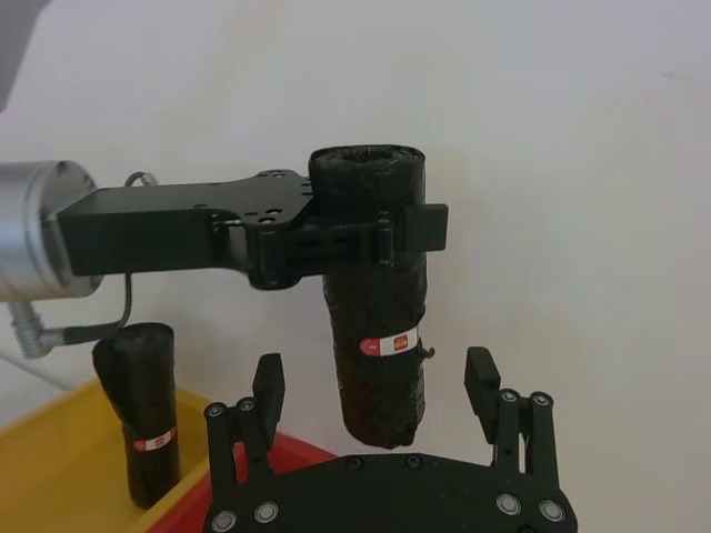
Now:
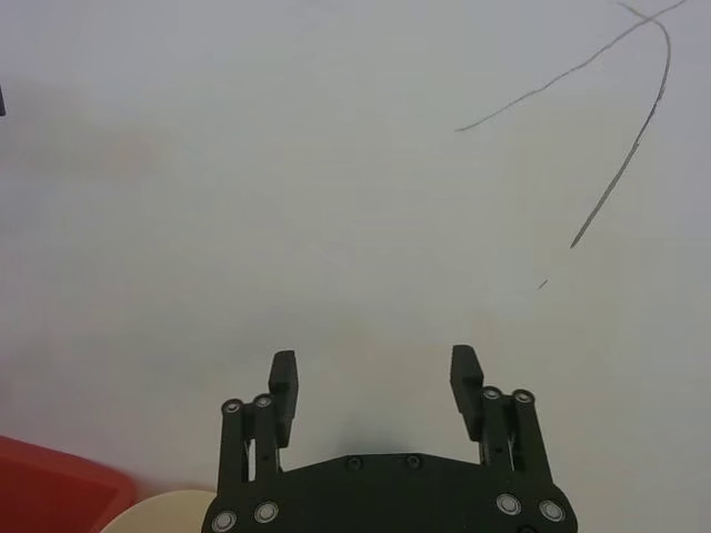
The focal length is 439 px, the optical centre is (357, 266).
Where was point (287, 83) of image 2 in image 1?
[621, 159]
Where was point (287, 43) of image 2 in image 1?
[624, 124]
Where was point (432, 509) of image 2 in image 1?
on the gripper
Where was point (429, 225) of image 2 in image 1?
out of view
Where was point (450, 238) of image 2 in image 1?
out of view
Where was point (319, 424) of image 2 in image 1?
[629, 481]
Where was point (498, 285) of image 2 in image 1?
out of view
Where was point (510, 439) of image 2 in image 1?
on the gripper
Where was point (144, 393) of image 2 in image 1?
[446, 433]
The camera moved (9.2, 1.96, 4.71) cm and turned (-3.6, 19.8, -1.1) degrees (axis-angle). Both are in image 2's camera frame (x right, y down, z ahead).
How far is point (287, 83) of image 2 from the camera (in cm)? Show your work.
In image 1: (621, 159)
Lens distortion: small
Corrected for the turn = (621, 159) rotated by (3.6, -19.8, 1.1) degrees = (448, 148)
Parallax in x = 448 - 287 = 161 px
Pixels from centre = 448 - 357 = 91 px
Depth = (focal length * move right - pixels from centre * move ahead) / parallax = (439 * 9.2 - 91 * 4.71) / 161 = (4038.8 - 428.61) / 161 = 3610.19 / 161 = 22.4 cm
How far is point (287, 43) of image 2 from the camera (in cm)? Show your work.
In image 1: (624, 124)
Lens distortion: small
Corrected for the turn = (624, 124) rotated by (3.6, -19.8, 1.1) degrees = (452, 117)
Parallax in x = 452 - 287 = 165 px
Pixels from centre = 452 - 357 = 95 px
Depth = (focal length * move right - pixels from centre * move ahead) / parallax = (439 * 9.2 - 95 * 4.71) / 165 = (4038.8 - 447.45) / 165 = 3591.35 / 165 = 21.8 cm
